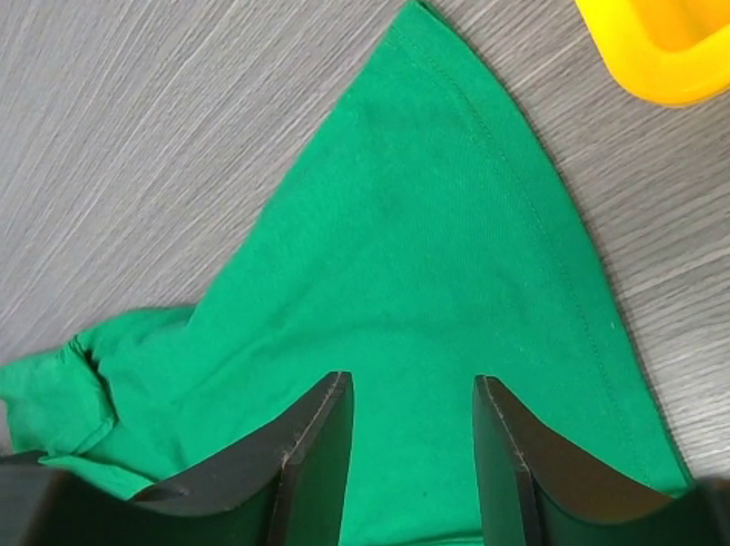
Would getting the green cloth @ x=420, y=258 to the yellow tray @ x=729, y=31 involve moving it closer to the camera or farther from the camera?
closer
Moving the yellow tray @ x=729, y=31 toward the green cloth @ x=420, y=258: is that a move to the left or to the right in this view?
left
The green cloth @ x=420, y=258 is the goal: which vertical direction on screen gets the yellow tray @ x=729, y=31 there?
down
